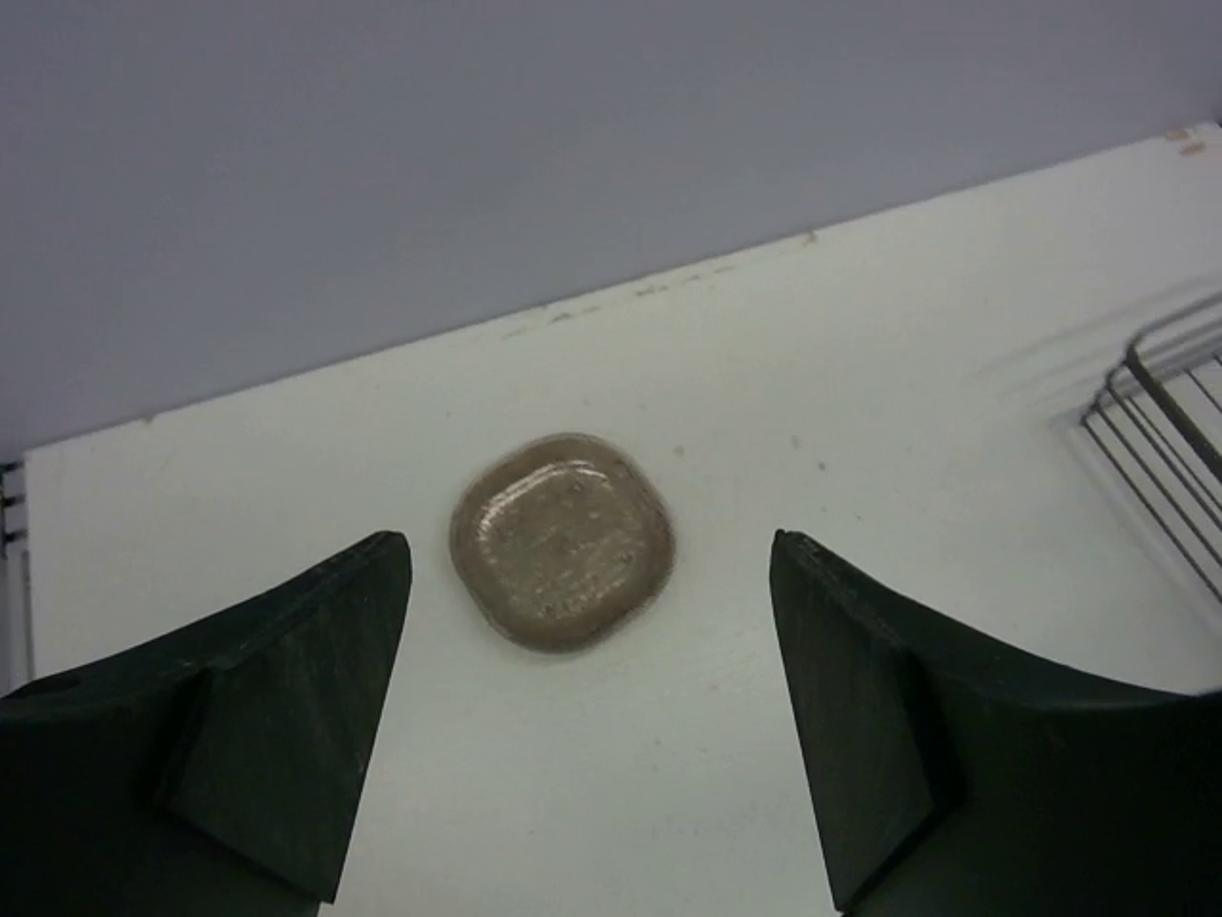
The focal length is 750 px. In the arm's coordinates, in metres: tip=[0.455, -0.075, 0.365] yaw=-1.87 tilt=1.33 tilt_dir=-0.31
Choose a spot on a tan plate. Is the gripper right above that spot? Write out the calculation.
Tan plate: pixel (562, 539)
Where the gripper would land: (595, 741)
Gap right in the image ~ -0.023 m
Gap up in the image ~ 0.130 m
Image right, in the arm's axes = (cos(yaw), sin(yaw)) = (cos(-1.87), sin(-1.87)) = (-0.295, -0.956)
Image up, in the arm's axes = (-sin(yaw), cos(yaw)) = (0.956, -0.295)
Move = gap right * image right + gap up * image up = -0.023 * (-0.295, -0.956) + 0.130 * (0.956, -0.295) = (0.131, -0.016) m
Goal = tip + move = (0.455, -0.075) + (0.131, -0.016) = (0.586, -0.091) m
Length of the move = sqrt(0.131**2 + (-0.016)**2) = 0.132 m
Lined up (within 0.02 m)? 0.132 >= 0.02, so no
